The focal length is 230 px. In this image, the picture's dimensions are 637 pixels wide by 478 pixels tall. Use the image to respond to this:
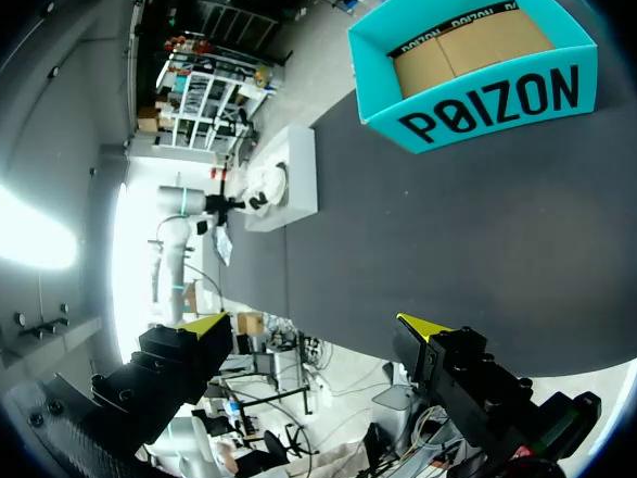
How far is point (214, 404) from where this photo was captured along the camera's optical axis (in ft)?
12.26

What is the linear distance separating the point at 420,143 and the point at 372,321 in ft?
1.27

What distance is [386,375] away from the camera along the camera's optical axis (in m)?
1.25

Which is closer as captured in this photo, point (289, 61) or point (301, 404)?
point (301, 404)

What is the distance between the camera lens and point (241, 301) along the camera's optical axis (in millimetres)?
1277

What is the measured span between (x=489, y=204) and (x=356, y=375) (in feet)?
5.37

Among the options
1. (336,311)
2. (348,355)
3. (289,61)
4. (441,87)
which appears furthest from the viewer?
(289,61)

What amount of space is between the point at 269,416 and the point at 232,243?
313.2 cm

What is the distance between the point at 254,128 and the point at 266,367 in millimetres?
3722

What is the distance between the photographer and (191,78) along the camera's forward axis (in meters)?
2.45

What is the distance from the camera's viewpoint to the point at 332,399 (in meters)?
1.70

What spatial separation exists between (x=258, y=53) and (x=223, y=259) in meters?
3.34

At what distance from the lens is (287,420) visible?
7.725 ft

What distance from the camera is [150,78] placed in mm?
2898

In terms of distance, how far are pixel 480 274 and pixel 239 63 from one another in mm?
3789

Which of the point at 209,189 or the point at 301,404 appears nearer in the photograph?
the point at 301,404

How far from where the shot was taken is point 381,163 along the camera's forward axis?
48.9 centimetres

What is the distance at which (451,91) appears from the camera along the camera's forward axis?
0.689 ft

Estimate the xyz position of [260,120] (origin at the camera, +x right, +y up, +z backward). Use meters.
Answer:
(-0.977, 2.031, -3.474)

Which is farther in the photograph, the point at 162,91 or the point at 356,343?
the point at 162,91

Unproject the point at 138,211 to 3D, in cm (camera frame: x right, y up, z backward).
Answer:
(-384.7, 58.2, -378.8)

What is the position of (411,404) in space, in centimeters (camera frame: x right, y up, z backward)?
(45.7, -80.5, -83.6)

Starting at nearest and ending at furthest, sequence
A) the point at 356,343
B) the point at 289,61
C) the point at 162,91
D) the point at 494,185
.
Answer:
the point at 494,185
the point at 356,343
the point at 289,61
the point at 162,91
